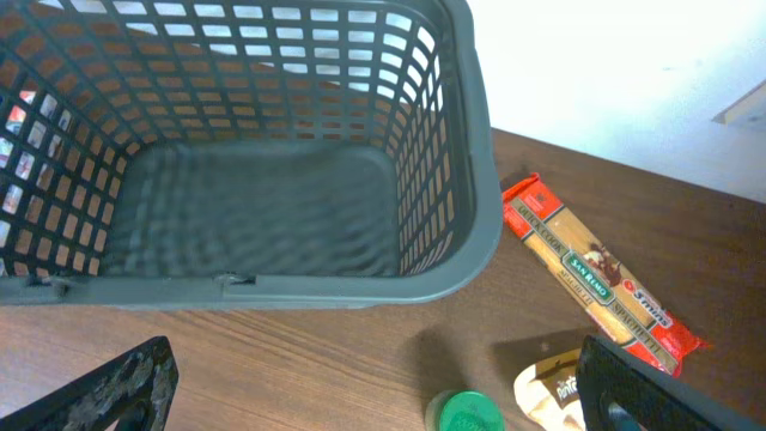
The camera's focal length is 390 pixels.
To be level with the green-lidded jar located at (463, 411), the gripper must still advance 19.8 centimeters.
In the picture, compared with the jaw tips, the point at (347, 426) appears lower.
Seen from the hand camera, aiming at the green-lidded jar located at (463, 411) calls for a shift down.
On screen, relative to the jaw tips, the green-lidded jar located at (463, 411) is lower.
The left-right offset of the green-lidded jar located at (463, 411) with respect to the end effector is 8.3 centimeters right.
